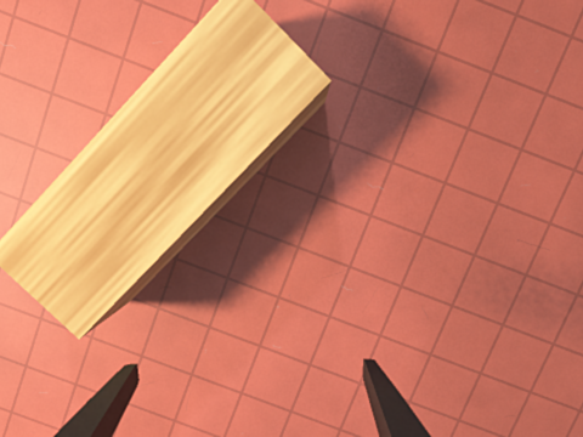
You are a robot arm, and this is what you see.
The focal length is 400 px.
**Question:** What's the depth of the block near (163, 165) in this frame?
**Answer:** 0.165 metres

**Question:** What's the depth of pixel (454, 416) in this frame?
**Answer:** 0.226 metres

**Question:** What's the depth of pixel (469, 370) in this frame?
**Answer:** 0.222 metres

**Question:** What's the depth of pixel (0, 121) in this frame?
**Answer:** 0.215 metres

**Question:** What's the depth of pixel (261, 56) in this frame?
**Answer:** 0.159 metres

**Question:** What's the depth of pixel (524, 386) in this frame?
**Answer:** 0.222 metres

